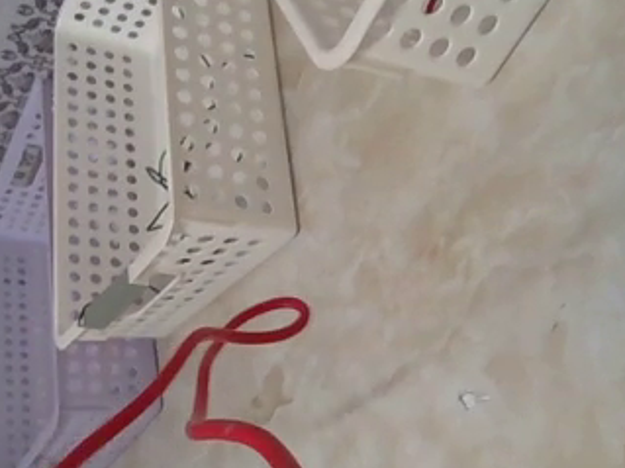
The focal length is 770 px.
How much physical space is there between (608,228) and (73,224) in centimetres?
41.8

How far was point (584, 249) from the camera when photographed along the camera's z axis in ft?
0.916

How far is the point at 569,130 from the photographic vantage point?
11.54 inches

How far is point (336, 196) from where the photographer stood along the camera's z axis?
1.370 ft

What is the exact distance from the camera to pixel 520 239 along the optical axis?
0.305 metres

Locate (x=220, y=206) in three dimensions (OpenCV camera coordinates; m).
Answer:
(-0.049, -0.014, 0.411)

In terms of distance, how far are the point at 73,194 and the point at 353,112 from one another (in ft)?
0.893

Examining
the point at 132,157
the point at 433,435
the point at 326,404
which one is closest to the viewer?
the point at 433,435

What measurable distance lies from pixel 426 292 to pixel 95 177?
1.149ft

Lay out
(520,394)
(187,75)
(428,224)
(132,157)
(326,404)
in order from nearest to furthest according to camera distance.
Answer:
(520,394) < (428,224) < (326,404) < (187,75) < (132,157)

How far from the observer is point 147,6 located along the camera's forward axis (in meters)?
0.638

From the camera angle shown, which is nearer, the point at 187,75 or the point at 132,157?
the point at 187,75

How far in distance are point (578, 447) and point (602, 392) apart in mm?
22

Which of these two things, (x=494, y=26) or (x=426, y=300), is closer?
(x=494, y=26)

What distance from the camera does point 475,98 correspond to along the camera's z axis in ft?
1.109

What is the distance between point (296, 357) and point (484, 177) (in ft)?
0.524

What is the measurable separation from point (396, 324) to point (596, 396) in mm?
113

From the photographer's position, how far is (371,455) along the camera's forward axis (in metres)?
0.363

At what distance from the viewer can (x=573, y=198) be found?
288 mm

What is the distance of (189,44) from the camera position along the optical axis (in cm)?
44.4

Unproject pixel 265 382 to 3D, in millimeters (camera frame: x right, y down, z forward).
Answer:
(-28, 88, 453)

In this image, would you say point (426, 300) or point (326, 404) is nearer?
point (426, 300)

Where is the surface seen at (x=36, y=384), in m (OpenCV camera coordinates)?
(-0.282, 0.154, 0.775)
